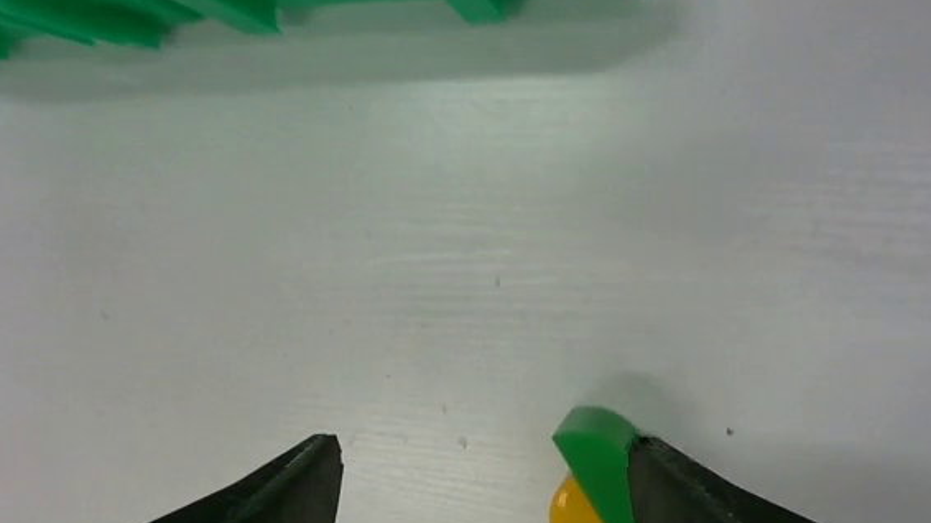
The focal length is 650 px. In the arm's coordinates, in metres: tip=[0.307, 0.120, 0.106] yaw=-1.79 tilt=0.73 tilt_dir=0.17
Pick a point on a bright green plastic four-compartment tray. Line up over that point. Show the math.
Bright green plastic four-compartment tray: pixel (130, 7)
Where the gripper would land: (573, 363)
Gap right in the image ≈ -0.163 m
Gap up in the image ≈ 0.134 m
Image right, in the arm's axes = (cos(yaw), sin(yaw)) = (cos(-1.79), sin(-1.79)) = (-0.217, -0.976)
Image up, in the arm's axes = (-sin(yaw), cos(yaw)) = (0.976, -0.217)
Move = gap right × image right + gap up × image up = -0.163 × (-0.217, -0.976) + 0.134 × (0.976, -0.217) = (0.166, 0.130) m
Target = tip + move = (0.307, 0.120) + (0.166, 0.130) = (0.473, 0.250) m
Distance to move = √(0.166² + 0.130²) = 0.211 m
Lined up already (within 0.02 m)? 0.211 ≥ 0.02, so no
